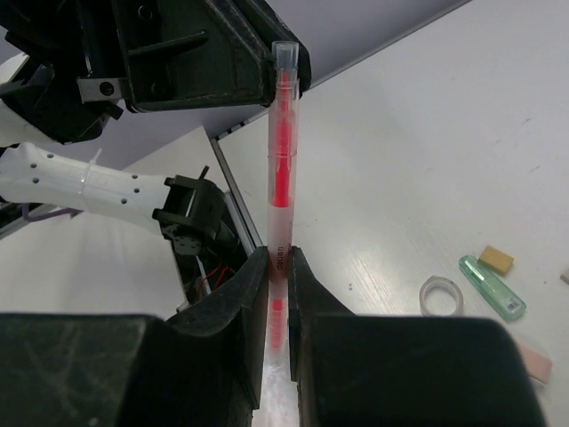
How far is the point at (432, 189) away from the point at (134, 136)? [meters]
roughly 0.550m
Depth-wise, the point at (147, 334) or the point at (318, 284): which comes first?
the point at (147, 334)
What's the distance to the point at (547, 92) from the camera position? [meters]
roughly 0.523m
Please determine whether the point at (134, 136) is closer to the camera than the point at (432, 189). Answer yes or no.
no
